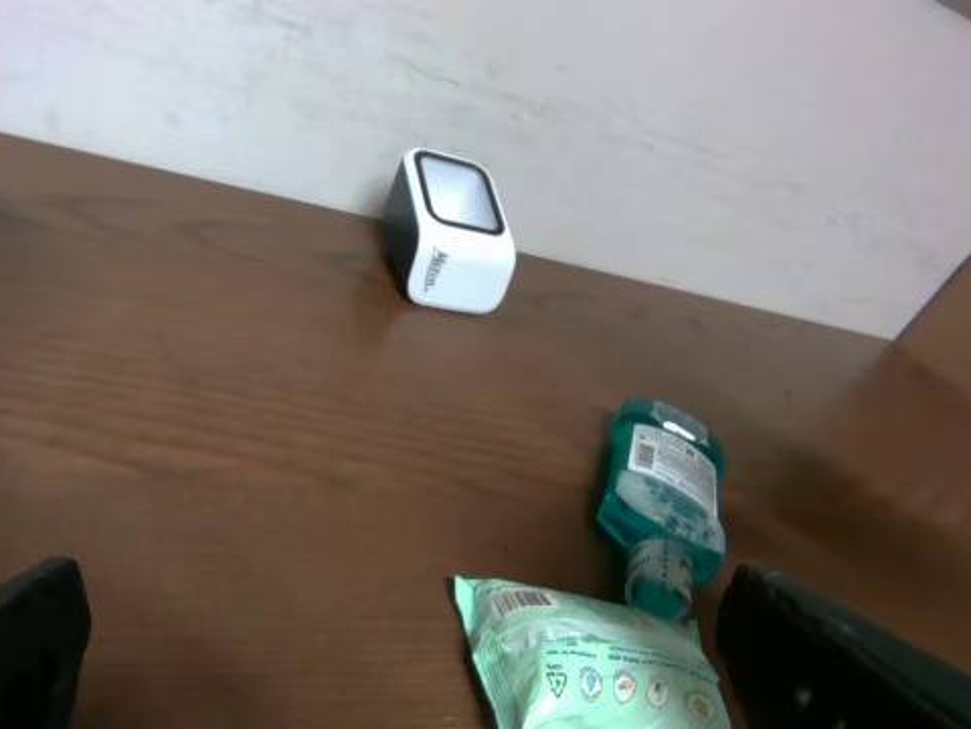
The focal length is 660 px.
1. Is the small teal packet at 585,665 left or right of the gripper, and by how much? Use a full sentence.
To be in line with the small teal packet at 585,665, the fingertips should slide 0.075 meters to the right.
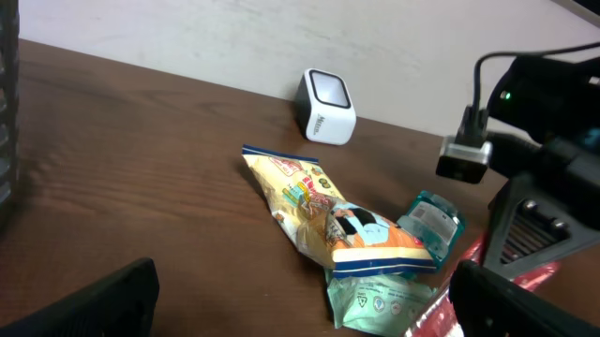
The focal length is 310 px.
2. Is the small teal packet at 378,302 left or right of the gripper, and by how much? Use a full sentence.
To be in line with the small teal packet at 378,302, the fingertips should slide 0.066 meters to the right.
